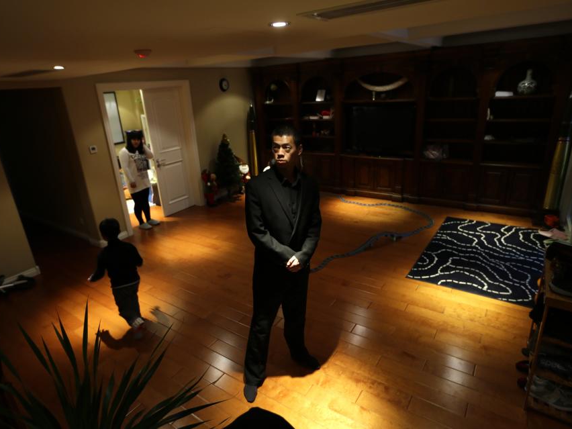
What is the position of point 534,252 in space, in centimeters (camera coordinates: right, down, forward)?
(297, 45, 426)

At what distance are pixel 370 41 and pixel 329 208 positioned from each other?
2.95m

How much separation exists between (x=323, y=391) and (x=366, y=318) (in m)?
0.93

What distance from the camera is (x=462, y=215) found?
216 inches

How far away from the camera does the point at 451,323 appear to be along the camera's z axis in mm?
3059

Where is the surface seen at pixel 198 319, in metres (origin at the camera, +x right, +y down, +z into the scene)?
(-0.81, 0.97, 3.24)

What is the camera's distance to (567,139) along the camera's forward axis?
4.55 m

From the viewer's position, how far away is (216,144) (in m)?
6.59

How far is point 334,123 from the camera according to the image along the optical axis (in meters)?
6.91

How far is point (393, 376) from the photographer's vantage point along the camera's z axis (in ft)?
8.29

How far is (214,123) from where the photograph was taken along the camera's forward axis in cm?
647

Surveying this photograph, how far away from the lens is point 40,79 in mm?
3920

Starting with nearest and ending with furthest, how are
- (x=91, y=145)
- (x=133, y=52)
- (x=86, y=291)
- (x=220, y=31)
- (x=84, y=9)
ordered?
(x=84, y=9), (x=220, y=31), (x=133, y=52), (x=86, y=291), (x=91, y=145)

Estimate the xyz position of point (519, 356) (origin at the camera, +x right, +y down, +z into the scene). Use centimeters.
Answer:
(175, 107, 268)

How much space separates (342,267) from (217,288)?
4.67ft

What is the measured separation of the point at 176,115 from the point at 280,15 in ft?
15.9

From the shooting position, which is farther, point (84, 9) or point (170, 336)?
point (170, 336)

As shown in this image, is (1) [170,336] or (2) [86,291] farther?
(2) [86,291]

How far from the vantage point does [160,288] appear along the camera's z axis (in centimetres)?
379

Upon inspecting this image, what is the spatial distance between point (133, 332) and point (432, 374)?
246 cm

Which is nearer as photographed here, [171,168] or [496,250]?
[496,250]

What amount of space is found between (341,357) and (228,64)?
557 cm

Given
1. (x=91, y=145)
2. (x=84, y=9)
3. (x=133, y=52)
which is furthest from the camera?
(x=91, y=145)
